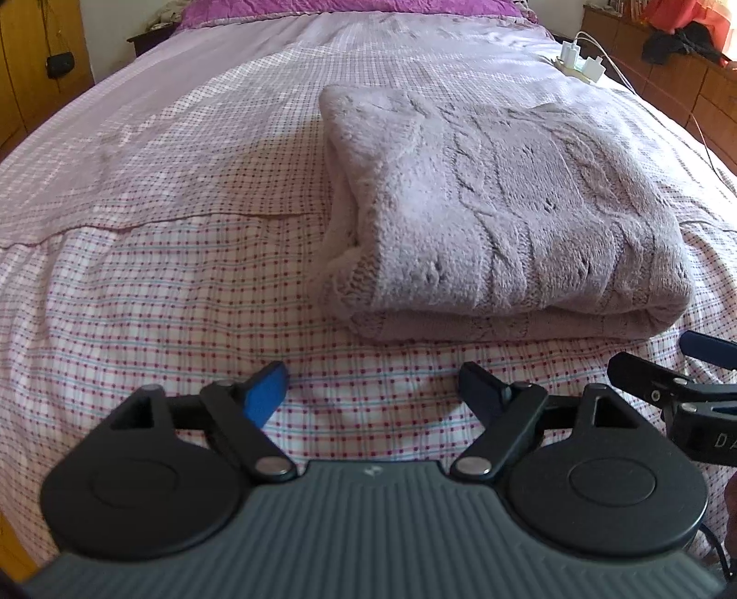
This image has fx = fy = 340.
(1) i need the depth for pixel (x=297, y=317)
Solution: 16.9 centimeters, roughly.
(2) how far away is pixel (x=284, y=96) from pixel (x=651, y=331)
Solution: roughly 40.2 centimeters
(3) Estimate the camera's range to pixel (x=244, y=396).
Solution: I'd say 9.8 centimeters.
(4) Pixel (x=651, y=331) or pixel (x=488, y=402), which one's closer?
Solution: I'd say pixel (x=488, y=402).
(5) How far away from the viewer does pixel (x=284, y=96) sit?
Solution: Roughly 33.2 centimeters from the viewpoint.
